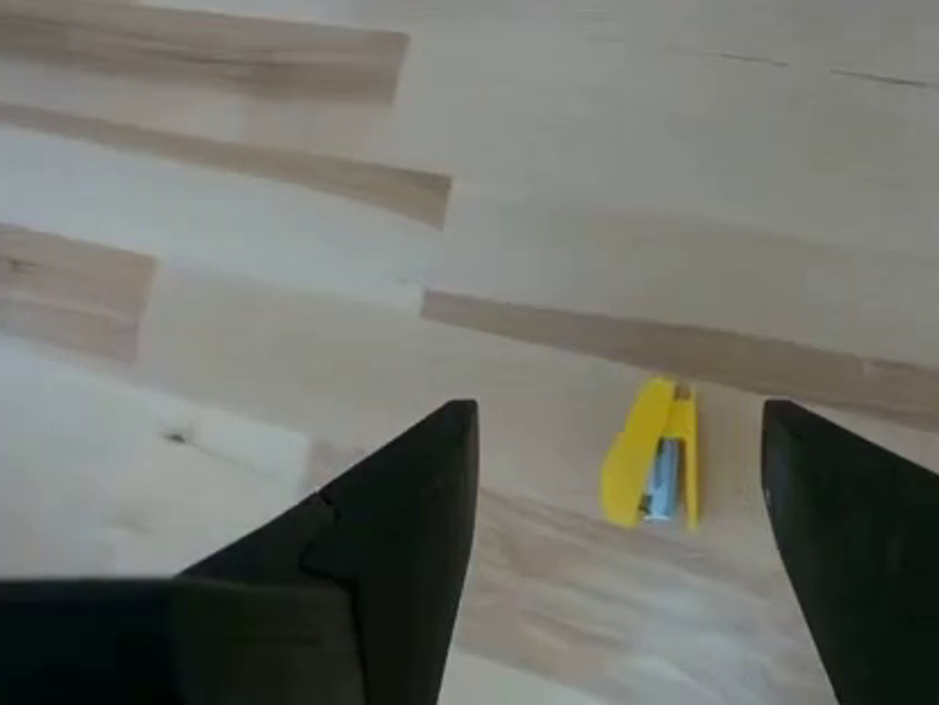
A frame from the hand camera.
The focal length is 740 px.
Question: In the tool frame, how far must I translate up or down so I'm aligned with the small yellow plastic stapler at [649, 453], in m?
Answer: 0.045 m down

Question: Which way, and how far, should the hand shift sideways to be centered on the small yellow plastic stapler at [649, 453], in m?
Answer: 0.013 m to the right

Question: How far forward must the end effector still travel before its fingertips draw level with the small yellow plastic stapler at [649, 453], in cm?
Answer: Around 6.7 cm

